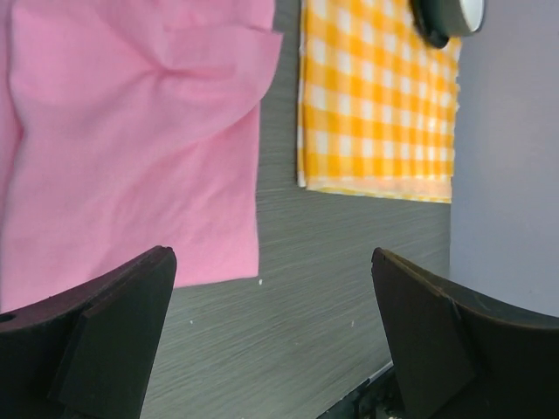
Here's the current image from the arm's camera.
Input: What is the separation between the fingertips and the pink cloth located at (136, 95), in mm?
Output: 162mm
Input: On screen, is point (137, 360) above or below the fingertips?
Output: below
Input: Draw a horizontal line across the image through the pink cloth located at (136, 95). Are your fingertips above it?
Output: no
